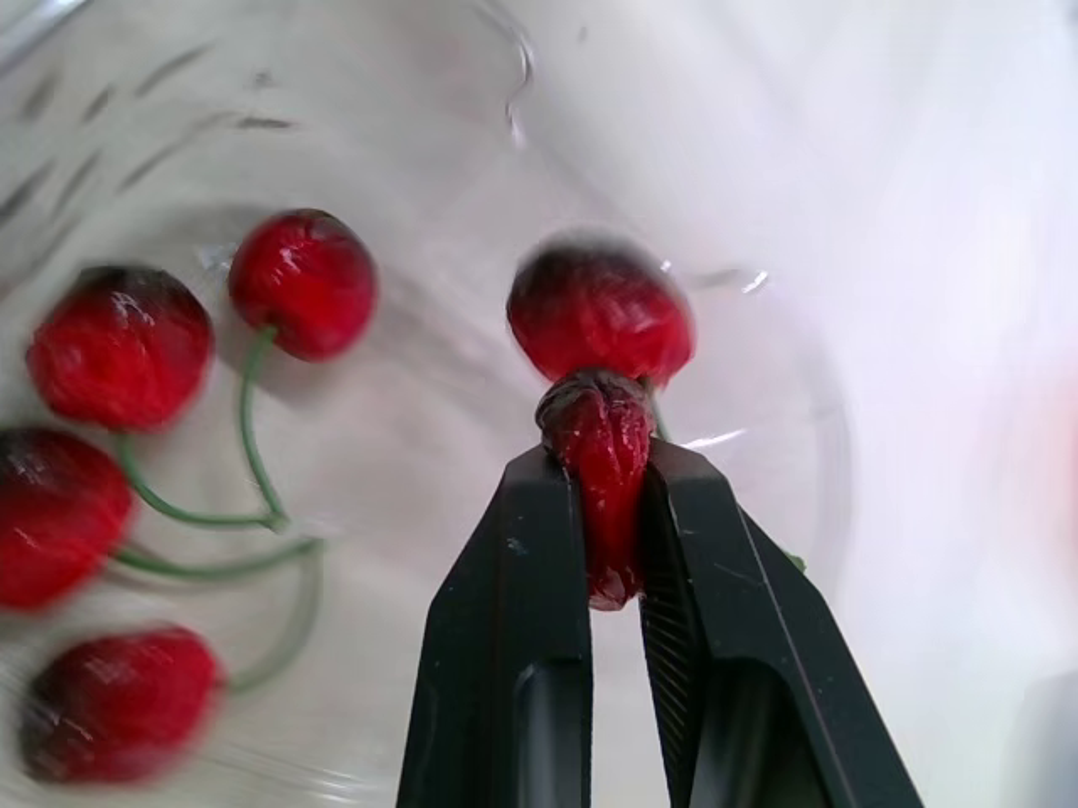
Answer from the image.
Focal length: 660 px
- the red cherry at (x=300, y=278) est. width: 1.1 inches
- direct distance the stem at (x=248, y=680)–the red cherry at (x=300, y=278): 3.3 inches
